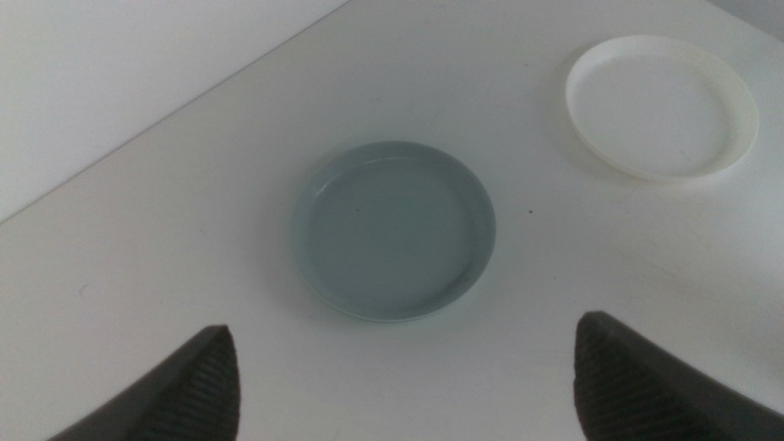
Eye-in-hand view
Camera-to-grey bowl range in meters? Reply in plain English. The scene depth at the grey bowl is 0.530 m.
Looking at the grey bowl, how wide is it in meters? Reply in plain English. Measured across, the grey bowl comes to 0.187 m.
